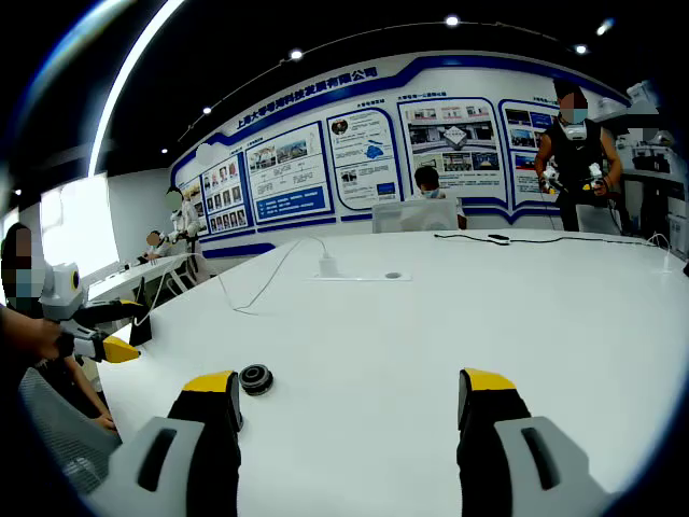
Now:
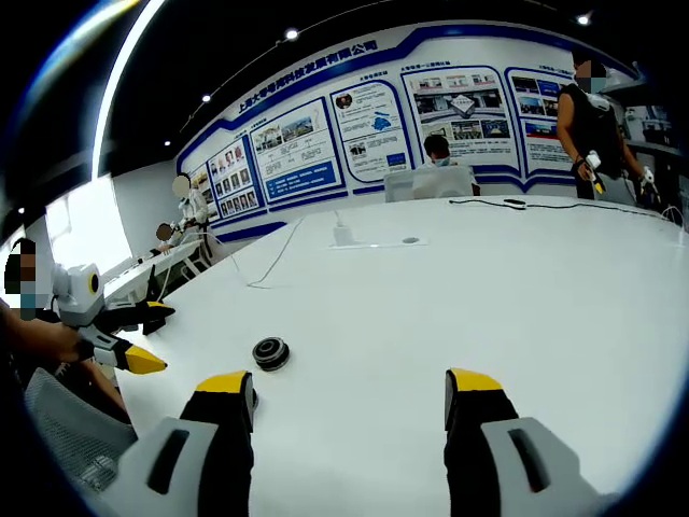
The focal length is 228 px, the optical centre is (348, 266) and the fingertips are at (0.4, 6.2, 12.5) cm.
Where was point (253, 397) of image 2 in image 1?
[239, 411]
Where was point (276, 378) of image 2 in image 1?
[260, 403]
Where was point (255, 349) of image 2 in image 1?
[241, 374]
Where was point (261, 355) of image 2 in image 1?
[246, 381]
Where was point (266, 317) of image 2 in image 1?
[251, 343]
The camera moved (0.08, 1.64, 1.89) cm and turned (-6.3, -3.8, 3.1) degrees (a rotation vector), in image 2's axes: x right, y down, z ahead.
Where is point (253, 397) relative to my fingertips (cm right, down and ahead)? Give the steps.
Match in image 1: (239, 411)
Lens distortion: too large to triangulate
Depth by eye ≈ 18.4 cm
Right of the camera ≈ -9.4 cm
Down from the camera ≈ 12.9 cm
Offset = (right, down, depth) - fingertips = (-9.4, 12.9, 18.4) - (0.4, 6.2, 12.5) = (-9.8, 6.7, 5.9) cm
Would the fingertips close on that exact spot? no
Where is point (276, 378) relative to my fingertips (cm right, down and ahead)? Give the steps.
Match in image 1: (260, 403)
Lens distortion: too large to triangulate
Depth by eye ≈ 21.8 cm
Right of the camera ≈ -7.9 cm
Down from the camera ≈ 12.2 cm
Offset = (right, down, depth) - fingertips = (-7.9, 12.2, 21.8) - (0.4, 6.2, 12.5) = (-8.3, 6.0, 9.3) cm
Would the fingertips close on that exact spot? no
